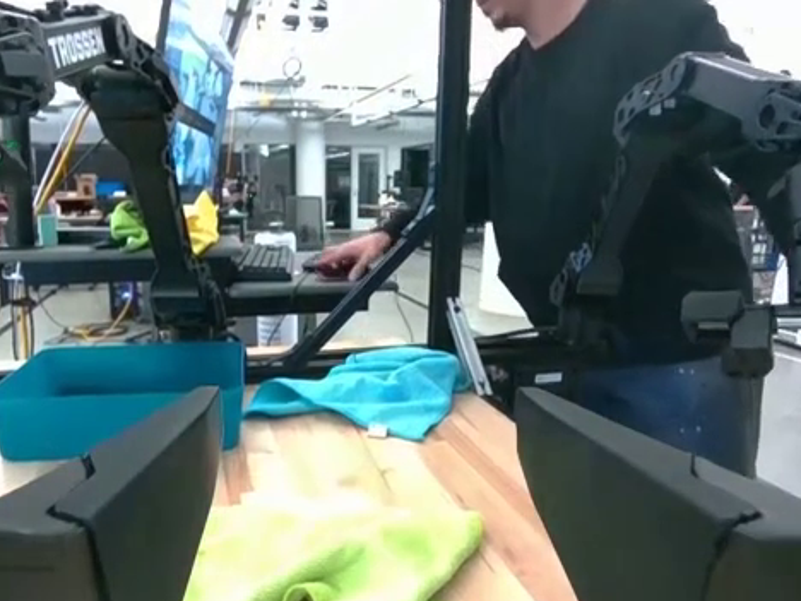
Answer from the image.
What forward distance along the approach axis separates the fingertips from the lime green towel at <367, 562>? 215 millimetres.
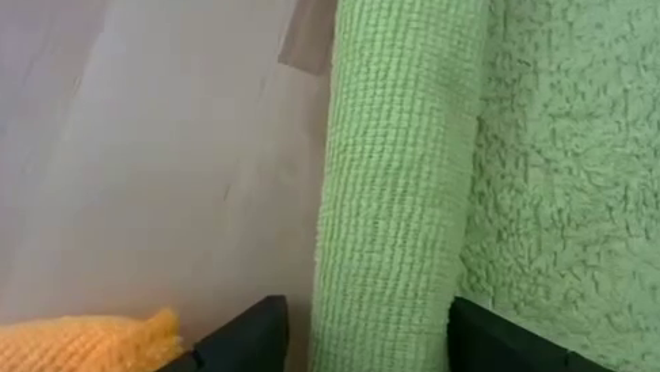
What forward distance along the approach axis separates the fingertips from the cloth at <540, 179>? 13 millimetres.
